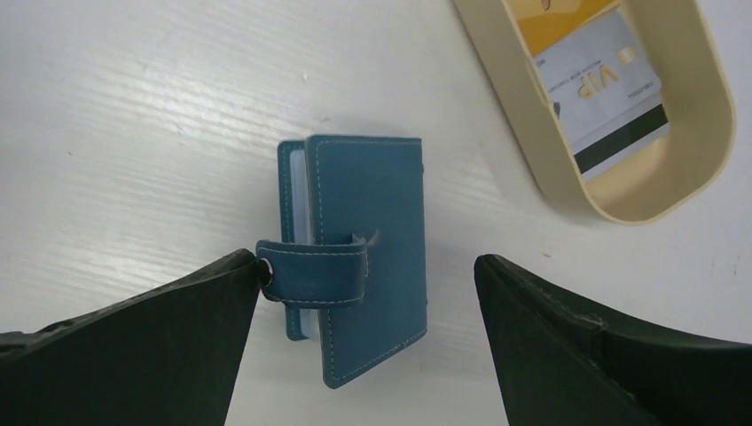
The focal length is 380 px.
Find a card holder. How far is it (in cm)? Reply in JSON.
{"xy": [346, 261], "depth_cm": 12.9}
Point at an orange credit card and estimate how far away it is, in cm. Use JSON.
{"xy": [549, 18], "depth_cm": 21.2}
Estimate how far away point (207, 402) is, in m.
0.10
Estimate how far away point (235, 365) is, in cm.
12.2
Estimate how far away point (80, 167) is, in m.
0.18
